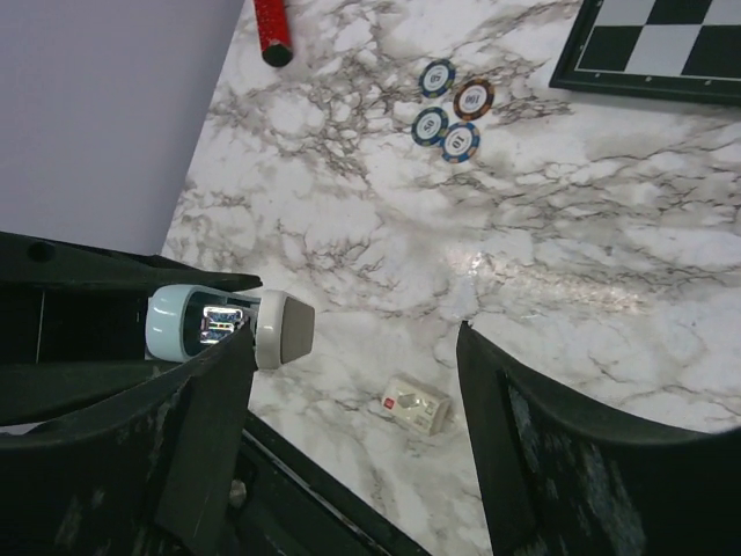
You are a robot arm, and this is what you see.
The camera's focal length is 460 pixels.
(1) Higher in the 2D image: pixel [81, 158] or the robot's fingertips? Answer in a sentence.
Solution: In the 2D image, pixel [81, 158] appears higher than the robot's fingertips.
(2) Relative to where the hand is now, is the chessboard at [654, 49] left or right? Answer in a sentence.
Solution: To grasp the chessboard, the jaws have to slide right.
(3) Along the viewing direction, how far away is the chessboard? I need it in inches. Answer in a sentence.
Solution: The camera sees the chessboard at a depth of 12.4 inches.
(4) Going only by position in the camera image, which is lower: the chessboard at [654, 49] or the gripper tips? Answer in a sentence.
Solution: The gripper tips are lower in the camera image.
